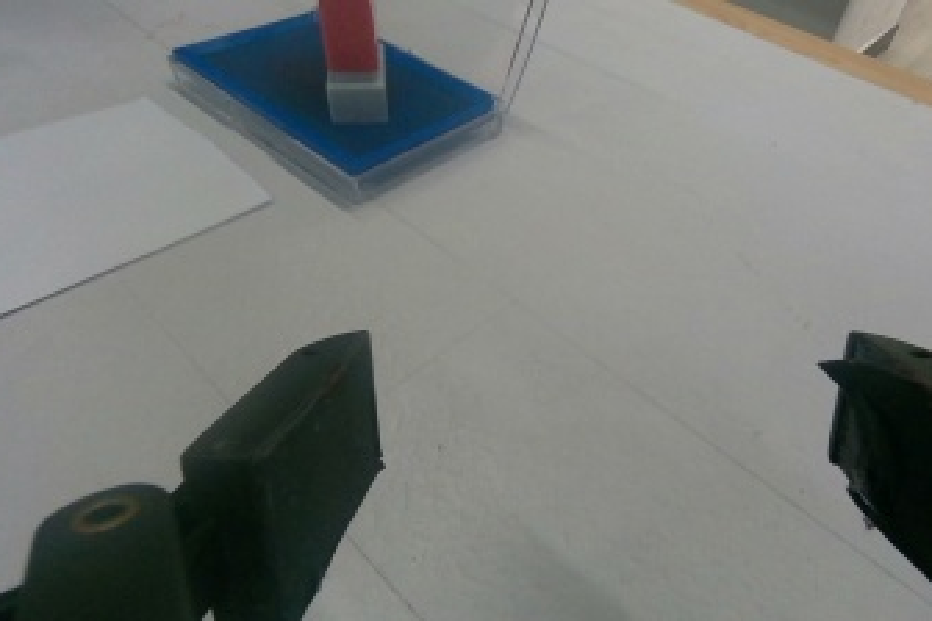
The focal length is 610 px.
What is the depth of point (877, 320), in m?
0.233
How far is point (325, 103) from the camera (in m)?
0.264
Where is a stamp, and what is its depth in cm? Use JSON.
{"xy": [350, 54], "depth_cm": 24.3}
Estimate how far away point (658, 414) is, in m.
0.192
